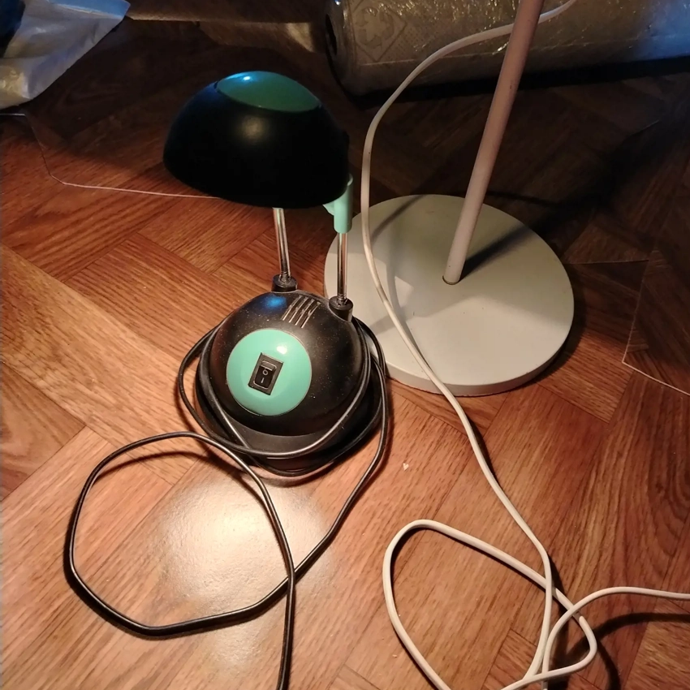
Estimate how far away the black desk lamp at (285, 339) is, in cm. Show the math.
Endpoints: (258, 70), (285, 477)
Physical span ≈ 24.0 cm
Apparent span = √((285 - 258)² + (477 - 70)²) = 408 px
Focal length ≈ 750 px
Depth = focal length · physical span / apparent span = 750 · 24.0 / 408 = 44.1 cm
